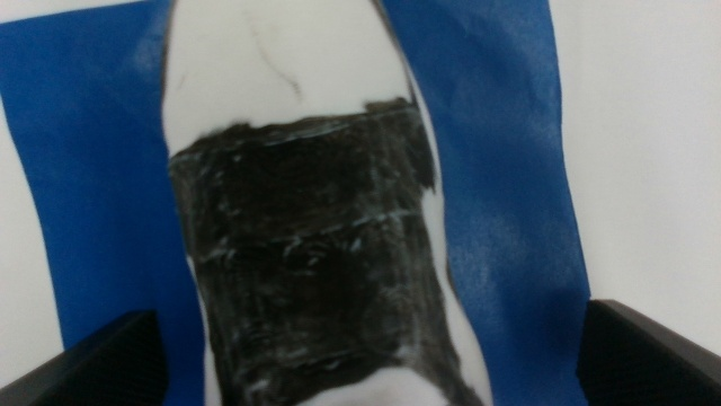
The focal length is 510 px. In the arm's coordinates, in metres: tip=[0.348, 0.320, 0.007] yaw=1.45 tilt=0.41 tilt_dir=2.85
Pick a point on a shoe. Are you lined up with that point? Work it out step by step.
Shoe: at (304, 259)
Where the gripper would land: (384, 343)
Error right in the image: about -0.017 m
Error up in the image: about 0.022 m
Image right, in the arm's axes = (cos(yaw), sin(yaw)) = (cos(1.45), sin(1.45)) = (0.121, 0.993)
Image up, in the arm's axes = (-sin(yaw), cos(yaw)) = (-0.993, 0.121)
Move = error right * image right + error up * image up = -0.017 * (0.121, 0.993) + 0.022 * (-0.993, 0.121) = (-0.024, -0.014) m
Goal = tip + move = (0.348, 0.320) + (-0.024, -0.014) = (0.324, 0.306) m
Distance to move = sqrt((-0.024)^2 + (-0.014)^2) = 0.028 m
Lined up (within 0.02 m)? 0.028 >= 0.02, so no
